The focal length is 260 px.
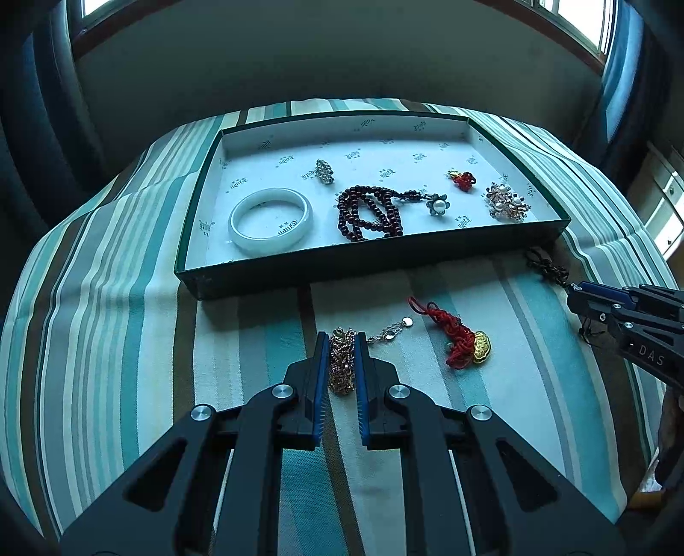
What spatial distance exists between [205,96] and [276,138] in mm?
505

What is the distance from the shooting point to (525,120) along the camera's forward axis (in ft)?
2.352

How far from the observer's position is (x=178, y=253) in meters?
0.144

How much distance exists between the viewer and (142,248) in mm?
195

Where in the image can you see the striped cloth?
(107,342)

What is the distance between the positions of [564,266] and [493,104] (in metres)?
0.827

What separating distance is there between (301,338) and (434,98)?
83.4 cm

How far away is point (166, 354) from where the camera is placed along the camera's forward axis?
0.471 ft

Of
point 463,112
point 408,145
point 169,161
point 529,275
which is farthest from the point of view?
point 463,112

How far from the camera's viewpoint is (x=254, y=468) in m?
0.045

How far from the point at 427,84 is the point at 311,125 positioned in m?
0.598

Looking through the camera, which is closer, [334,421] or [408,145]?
[334,421]

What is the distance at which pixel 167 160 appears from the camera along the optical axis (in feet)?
1.047

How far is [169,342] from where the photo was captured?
14.8 cm

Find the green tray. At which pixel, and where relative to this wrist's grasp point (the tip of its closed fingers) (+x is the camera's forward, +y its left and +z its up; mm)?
(385,265), offset (45, -30, 43)

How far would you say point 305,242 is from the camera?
195 mm

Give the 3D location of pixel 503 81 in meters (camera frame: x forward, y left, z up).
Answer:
(0.582, -0.560, 0.679)

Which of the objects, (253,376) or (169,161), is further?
(169,161)

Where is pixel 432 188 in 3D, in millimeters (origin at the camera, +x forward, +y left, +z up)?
(238, -90, 88)
